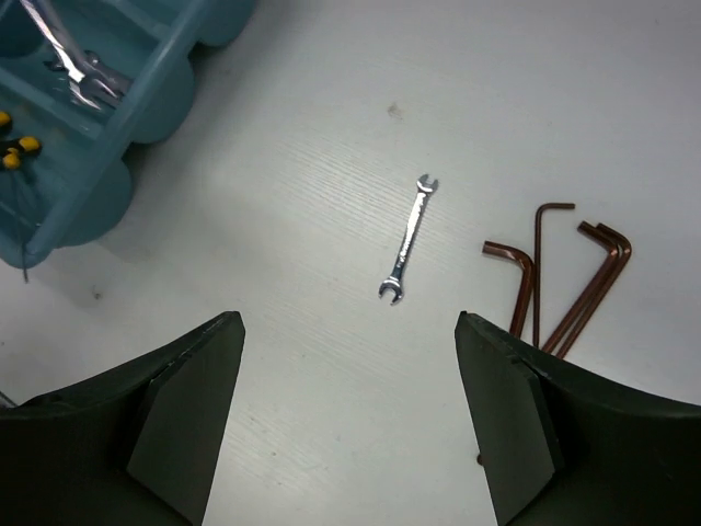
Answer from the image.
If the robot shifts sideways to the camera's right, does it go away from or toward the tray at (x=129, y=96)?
Away from

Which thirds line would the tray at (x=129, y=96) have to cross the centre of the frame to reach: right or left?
Right

